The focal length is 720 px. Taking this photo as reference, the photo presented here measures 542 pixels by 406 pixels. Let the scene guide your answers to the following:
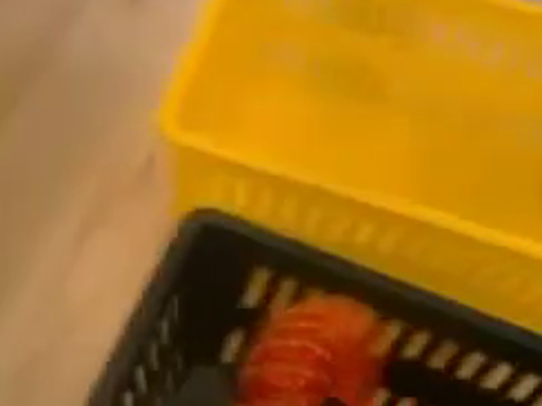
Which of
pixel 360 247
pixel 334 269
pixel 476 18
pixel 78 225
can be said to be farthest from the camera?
pixel 476 18

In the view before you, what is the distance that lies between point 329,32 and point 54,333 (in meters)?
0.152

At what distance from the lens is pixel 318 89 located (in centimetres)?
29.2

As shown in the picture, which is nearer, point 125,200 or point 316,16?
point 125,200

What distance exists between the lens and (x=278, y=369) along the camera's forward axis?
9.4cm

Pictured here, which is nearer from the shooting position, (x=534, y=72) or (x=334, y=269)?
(x=334, y=269)

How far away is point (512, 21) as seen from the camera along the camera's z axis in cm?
26.7

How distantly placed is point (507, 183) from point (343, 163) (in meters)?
0.065

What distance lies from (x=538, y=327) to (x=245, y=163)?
95 mm

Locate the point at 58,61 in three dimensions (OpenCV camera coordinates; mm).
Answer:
(-82, -55, 276)

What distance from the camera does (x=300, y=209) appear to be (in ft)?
0.628

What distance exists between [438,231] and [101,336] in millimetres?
98

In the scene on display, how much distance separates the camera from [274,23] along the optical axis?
0.277m

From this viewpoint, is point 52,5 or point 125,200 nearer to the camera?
point 125,200

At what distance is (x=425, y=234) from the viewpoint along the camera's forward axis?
189mm

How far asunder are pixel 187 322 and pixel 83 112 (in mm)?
115

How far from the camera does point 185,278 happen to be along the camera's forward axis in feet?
0.542

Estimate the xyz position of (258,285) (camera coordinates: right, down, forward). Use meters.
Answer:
(-0.003, 0.020, 0.173)

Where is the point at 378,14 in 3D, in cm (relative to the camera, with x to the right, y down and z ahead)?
(3.7, -6.7, 27.2)

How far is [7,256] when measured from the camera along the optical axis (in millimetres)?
213

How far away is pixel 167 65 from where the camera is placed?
0.289m

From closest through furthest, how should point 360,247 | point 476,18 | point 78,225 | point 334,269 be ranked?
1. point 334,269
2. point 360,247
3. point 78,225
4. point 476,18

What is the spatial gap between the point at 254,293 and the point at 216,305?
0.037 ft
